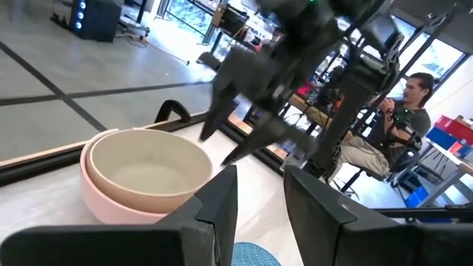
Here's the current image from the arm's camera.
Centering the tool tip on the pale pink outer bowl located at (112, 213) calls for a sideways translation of 159 millimeters left.
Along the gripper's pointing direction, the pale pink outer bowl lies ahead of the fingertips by 134 millimeters.
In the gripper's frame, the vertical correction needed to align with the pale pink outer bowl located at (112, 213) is 128 millimeters down.
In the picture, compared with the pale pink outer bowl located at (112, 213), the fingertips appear higher.
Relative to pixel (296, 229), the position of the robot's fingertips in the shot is higher.
